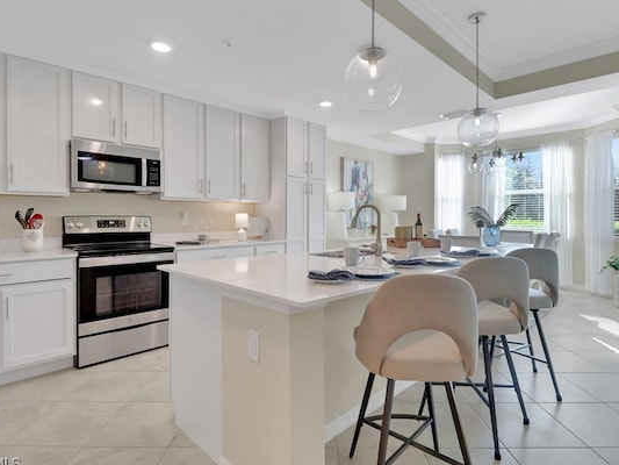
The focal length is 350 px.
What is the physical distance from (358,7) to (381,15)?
0.64 ft

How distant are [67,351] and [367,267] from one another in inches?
98.6

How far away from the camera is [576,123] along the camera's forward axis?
5.73 metres

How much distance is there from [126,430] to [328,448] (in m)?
1.15

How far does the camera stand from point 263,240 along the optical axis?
4.53 m

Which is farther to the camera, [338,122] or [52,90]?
[338,122]

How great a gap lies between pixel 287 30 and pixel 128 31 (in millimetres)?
1124

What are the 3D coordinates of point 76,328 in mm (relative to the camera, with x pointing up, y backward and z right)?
(-763, -2846, -1861)

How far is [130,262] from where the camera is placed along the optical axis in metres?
3.11

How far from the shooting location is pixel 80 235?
3.32 metres

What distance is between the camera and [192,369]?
188cm

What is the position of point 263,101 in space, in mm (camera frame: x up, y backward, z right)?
(1465, -3961, -520)

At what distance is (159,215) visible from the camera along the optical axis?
155 inches

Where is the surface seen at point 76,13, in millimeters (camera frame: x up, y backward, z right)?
(1406, -2274, -1498)

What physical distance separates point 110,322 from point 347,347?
2132 millimetres

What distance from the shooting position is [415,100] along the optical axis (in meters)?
3.90

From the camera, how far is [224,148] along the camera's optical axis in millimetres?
4125

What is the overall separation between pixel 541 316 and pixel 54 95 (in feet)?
18.3

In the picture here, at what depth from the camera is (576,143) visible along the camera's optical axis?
5799 mm

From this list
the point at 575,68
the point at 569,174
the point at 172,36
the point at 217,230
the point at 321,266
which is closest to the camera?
the point at 321,266

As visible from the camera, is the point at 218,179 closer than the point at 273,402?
No

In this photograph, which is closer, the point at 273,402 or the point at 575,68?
the point at 273,402

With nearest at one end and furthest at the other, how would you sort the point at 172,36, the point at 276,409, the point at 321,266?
1. the point at 276,409
2. the point at 321,266
3. the point at 172,36
